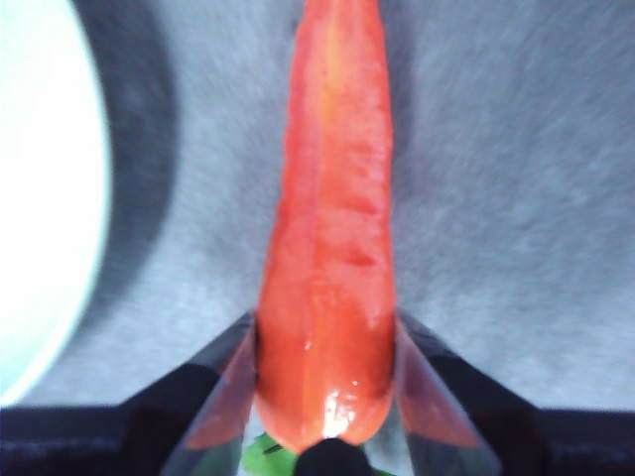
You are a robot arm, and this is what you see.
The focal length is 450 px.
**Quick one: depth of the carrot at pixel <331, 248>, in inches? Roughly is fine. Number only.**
4

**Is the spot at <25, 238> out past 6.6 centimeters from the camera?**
Yep.

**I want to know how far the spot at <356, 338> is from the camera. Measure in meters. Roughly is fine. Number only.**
0.11

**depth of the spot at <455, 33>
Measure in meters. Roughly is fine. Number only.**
0.13

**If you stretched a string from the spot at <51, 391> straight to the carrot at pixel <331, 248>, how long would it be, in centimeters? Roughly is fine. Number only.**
12

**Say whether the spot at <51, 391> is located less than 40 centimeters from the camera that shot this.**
Yep.

